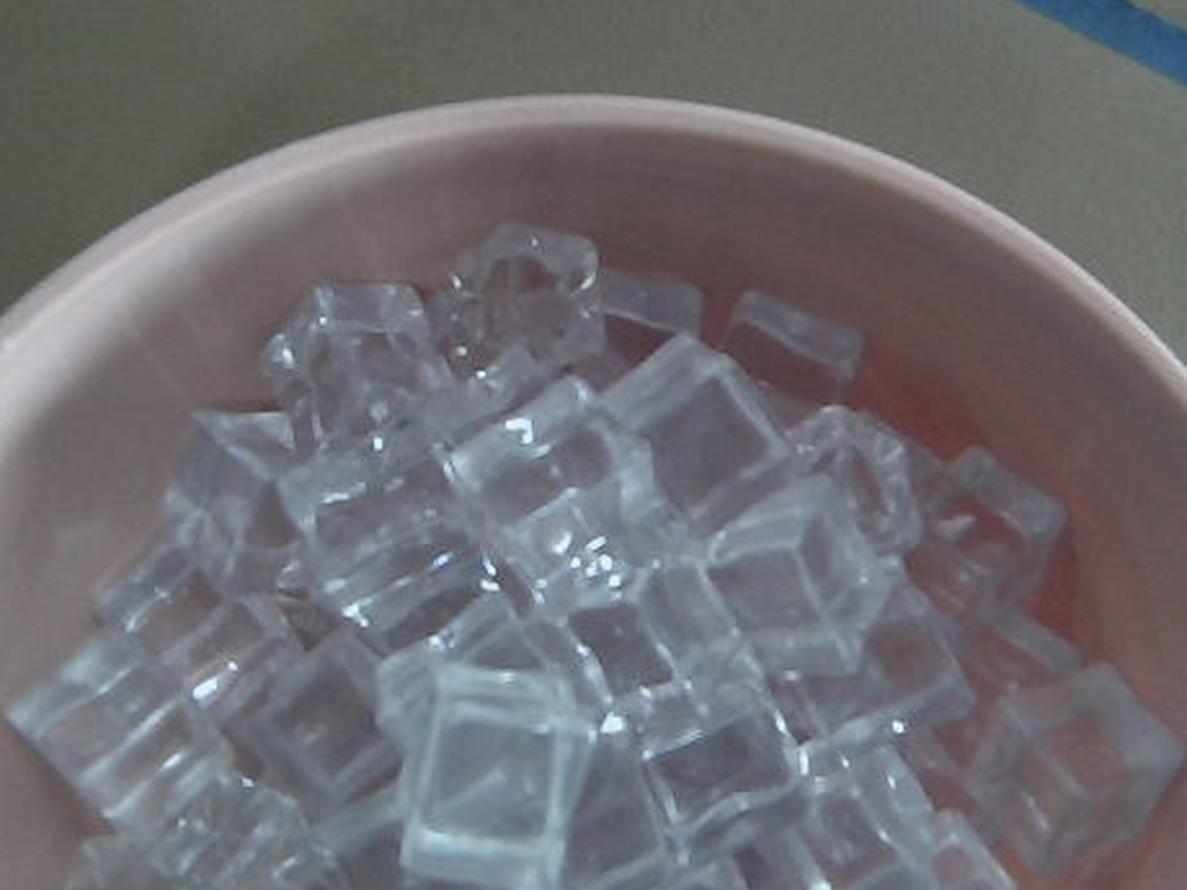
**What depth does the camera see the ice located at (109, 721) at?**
187mm

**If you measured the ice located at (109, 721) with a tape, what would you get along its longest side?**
29mm

